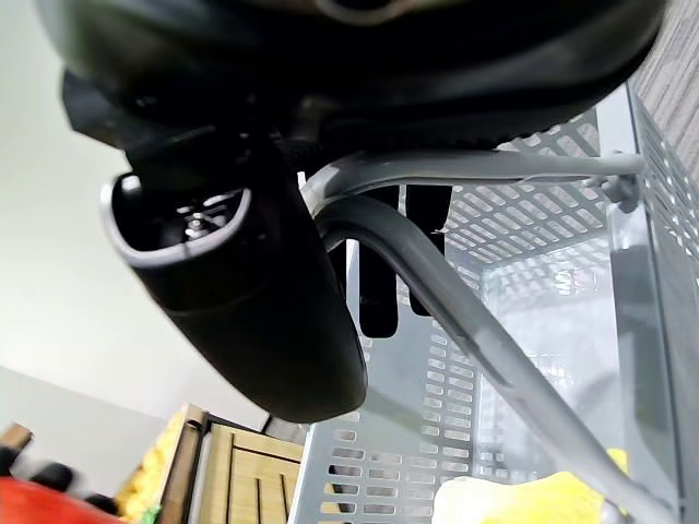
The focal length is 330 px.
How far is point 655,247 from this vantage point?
0.150 meters

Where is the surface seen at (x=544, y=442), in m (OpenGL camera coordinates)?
(0.056, -0.049, -0.094)

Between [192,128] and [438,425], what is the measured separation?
0.333 m

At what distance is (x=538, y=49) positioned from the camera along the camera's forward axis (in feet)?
0.156

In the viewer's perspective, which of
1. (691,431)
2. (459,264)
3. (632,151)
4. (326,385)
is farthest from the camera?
(459,264)

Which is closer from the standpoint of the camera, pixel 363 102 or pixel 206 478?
pixel 363 102

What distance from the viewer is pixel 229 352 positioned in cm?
6.4

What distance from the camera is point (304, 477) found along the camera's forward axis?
265 millimetres

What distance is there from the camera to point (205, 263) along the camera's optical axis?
5.3cm

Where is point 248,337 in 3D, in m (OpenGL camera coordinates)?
(-0.019, -0.012, -0.062)

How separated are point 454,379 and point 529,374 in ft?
0.877

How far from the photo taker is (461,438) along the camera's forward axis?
0.334 metres

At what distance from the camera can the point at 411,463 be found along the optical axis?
29.9cm

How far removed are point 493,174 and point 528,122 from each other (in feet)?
0.112

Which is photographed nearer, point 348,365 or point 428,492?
point 348,365

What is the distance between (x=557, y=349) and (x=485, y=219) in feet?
0.449

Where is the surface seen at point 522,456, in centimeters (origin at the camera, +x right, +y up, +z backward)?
(17.1, -18.2, -32.2)

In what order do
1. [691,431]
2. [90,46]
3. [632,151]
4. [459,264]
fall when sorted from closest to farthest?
[90,46]
[691,431]
[632,151]
[459,264]

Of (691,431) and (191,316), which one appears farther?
(691,431)

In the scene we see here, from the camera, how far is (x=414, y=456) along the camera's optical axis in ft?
0.984

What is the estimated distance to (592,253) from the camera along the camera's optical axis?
0.998 ft

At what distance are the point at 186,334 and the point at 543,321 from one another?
1.121 ft

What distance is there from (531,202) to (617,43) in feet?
0.956
